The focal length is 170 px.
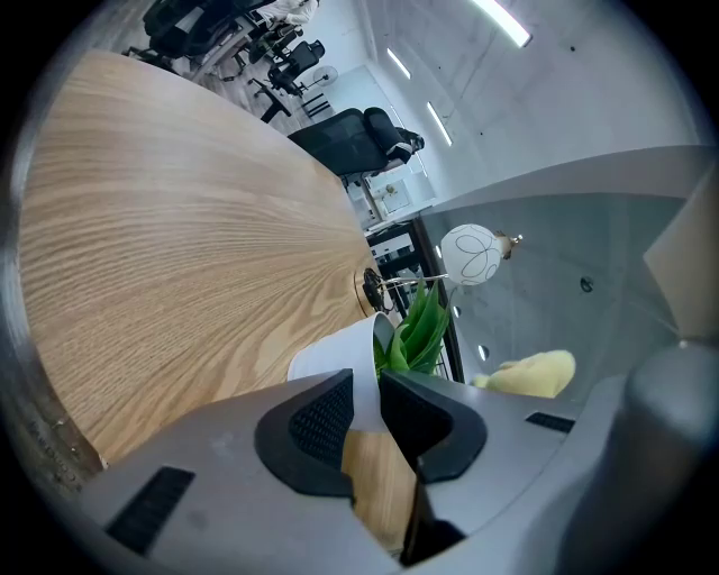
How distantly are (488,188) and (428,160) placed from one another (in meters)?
3.44

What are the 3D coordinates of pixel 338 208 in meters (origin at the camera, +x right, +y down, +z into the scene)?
(-0.074, -0.242, 0.494)

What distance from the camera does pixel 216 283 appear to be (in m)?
0.11

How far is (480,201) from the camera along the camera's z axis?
1967 millimetres

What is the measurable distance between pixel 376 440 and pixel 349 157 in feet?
3.88

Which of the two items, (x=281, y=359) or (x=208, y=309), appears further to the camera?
(x=281, y=359)

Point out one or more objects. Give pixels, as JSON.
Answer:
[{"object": "white pot", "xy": [339, 359]}]

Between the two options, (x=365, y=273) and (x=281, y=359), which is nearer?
(x=281, y=359)

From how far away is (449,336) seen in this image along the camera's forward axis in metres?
0.85

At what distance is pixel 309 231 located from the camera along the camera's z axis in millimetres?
279

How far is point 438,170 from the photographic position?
4058 mm

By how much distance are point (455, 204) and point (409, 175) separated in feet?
7.52

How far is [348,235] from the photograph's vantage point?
0.50 metres

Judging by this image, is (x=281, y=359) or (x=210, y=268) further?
(x=281, y=359)

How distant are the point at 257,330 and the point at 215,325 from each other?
0.125 ft

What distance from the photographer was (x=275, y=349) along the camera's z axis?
14.1 centimetres

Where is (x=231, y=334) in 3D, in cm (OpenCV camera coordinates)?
(-9.9, 3.6, 10.7)

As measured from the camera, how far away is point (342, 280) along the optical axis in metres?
0.34
